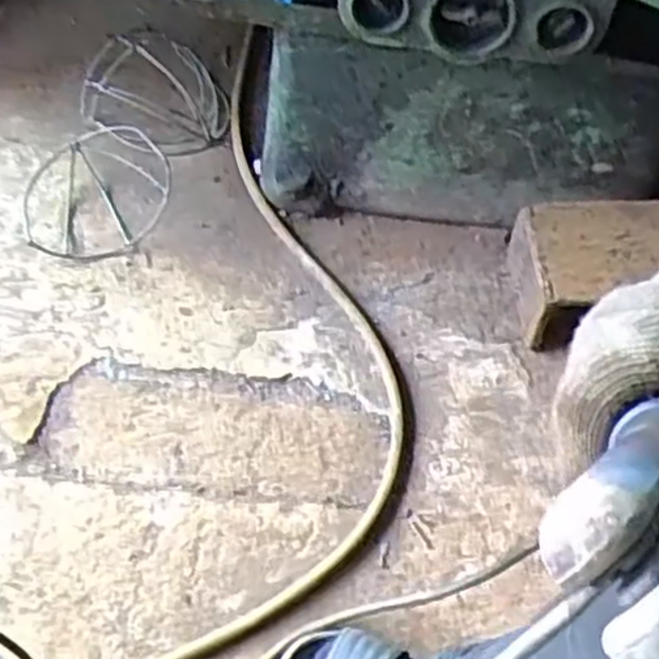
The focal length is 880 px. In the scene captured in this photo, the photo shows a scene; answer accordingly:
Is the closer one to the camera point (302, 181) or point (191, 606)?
point (191, 606)

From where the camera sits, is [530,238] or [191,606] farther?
[530,238]

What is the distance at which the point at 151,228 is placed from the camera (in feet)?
4.801

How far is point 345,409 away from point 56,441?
413mm

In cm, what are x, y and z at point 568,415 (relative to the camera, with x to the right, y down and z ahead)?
(7.9, 2.8, 28.9)

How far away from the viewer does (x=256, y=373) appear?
1.319 metres

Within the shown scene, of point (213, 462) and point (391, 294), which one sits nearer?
point (213, 462)

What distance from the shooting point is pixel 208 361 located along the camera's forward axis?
131.8 centimetres

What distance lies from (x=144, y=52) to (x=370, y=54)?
49.4 cm

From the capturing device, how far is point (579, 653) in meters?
0.615

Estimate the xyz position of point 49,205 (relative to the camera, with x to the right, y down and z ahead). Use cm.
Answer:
(-46.4, -20.4, 147.6)

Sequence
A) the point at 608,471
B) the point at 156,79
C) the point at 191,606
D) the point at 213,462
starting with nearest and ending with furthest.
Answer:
the point at 608,471 → the point at 191,606 → the point at 213,462 → the point at 156,79

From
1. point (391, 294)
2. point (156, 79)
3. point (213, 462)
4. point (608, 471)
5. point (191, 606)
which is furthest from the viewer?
point (156, 79)

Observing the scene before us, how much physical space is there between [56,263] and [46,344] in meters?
0.155

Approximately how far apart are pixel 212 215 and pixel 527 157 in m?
0.528

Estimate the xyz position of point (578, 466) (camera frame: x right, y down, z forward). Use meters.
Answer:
(0.082, 0.045, 0.287)

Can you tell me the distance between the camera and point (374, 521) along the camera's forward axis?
1.192 m

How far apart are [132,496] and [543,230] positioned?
71.5cm

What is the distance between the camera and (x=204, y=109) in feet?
5.259

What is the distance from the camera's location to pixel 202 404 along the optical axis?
128.5cm

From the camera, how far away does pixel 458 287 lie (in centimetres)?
144.6

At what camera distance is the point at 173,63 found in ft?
5.254

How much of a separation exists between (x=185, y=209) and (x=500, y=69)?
0.555 m
